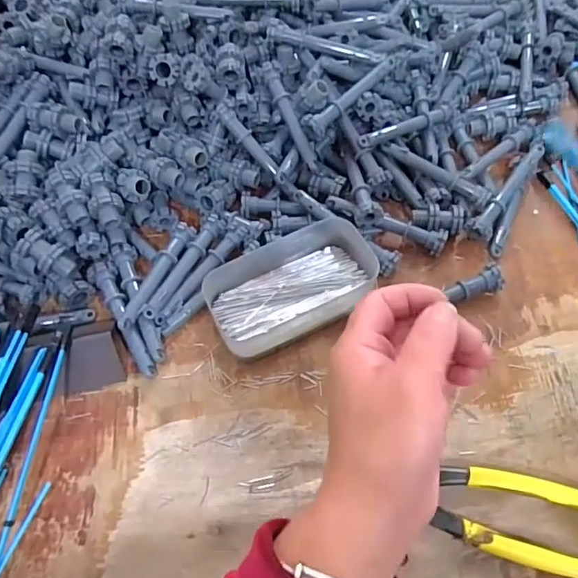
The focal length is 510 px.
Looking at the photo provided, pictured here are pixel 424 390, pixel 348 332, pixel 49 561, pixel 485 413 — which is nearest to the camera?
pixel 424 390

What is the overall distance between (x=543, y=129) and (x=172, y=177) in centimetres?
31.9

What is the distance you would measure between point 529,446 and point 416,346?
149mm

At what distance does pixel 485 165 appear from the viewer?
43.4 cm

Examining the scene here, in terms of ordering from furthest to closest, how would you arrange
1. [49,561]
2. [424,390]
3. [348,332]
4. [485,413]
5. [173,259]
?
[173,259] → [485,413] → [49,561] → [348,332] → [424,390]

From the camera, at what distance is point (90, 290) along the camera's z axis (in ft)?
1.230

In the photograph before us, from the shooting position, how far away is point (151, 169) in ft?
1.276

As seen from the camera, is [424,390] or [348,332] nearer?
[424,390]

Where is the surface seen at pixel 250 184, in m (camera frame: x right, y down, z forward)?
(-0.031, -0.084, 0.410)

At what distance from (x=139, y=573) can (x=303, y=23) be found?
18.12 inches

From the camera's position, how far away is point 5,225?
1.195 feet

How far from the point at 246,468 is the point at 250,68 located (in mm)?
327

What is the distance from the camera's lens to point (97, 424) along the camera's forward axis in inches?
13.29

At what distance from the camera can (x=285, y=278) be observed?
0.385 metres

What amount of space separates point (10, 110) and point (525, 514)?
1.575 feet

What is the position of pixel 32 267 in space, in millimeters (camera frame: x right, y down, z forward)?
(-184, -16, 368)

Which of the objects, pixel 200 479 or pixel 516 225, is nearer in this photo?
pixel 200 479

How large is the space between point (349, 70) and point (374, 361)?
28.5cm

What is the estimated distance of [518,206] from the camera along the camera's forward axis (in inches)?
16.42

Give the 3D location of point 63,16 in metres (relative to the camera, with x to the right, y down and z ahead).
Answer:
(-0.186, -0.225, 0.422)

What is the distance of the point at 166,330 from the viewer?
0.364 m

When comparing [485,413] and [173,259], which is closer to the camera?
[485,413]

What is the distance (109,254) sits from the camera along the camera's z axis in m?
0.382
